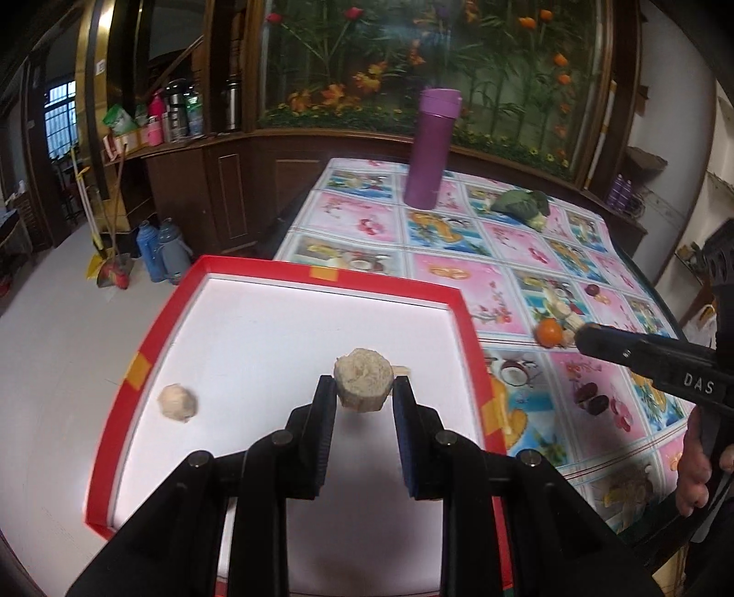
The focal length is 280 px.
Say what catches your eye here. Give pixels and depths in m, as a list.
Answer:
- red-rimmed tray (294, 276): 0.262 m
- green leafy vegetable (523, 205): 0.484 m
- orange (549, 331): 0.252 m
- pale beige fruit chunk (364, 384): 0.114 m
- small dark fruit (593, 290): 0.340 m
- purple flask (430, 147): 0.397 m

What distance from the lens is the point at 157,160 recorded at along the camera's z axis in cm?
102.1

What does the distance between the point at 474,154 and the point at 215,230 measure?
4.515ft

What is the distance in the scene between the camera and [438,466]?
7.0 centimetres

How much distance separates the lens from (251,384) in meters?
0.190

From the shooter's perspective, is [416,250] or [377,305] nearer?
[377,305]

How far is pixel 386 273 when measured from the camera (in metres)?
0.324

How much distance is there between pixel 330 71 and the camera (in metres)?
0.963

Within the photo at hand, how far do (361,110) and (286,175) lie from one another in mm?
498

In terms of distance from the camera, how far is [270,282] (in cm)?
26.5

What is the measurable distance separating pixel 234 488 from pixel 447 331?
0.232 metres

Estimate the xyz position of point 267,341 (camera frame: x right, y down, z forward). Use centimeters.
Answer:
(-7.8, 2.5, 21.9)

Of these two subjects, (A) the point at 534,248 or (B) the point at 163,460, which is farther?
(A) the point at 534,248

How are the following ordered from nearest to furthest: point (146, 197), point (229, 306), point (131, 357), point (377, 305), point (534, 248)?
point (229, 306) → point (377, 305) → point (534, 248) → point (131, 357) → point (146, 197)

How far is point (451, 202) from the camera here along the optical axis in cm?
52.2

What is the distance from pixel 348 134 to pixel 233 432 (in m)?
1.299

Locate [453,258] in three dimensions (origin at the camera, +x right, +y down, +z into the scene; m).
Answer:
(0.120, -0.069, 0.363)

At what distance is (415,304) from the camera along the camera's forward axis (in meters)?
0.279
